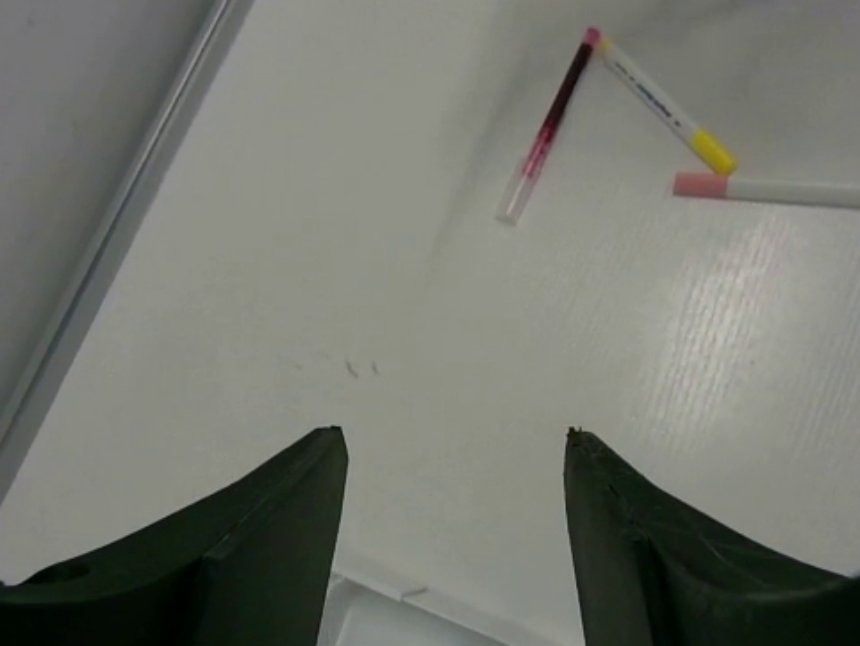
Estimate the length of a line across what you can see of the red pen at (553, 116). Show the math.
Physical size ≈ 14.3 cm
Edge pixels: (505, 219), (595, 29)
Apparent size = √((595 - 505)² + (219 - 29)²) = 210 px
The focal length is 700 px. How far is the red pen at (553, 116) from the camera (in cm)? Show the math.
Depth = focal length × physical size / apparent size = 700 × 14.3 / 210 = 47.7 cm
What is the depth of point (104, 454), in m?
0.494
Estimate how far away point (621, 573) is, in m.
0.093
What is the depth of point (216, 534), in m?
0.090
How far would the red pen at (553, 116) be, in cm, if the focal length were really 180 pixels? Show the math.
Depth = focal length × physical size / apparent size = 180 × 14.3 / 210 = 12.3 cm
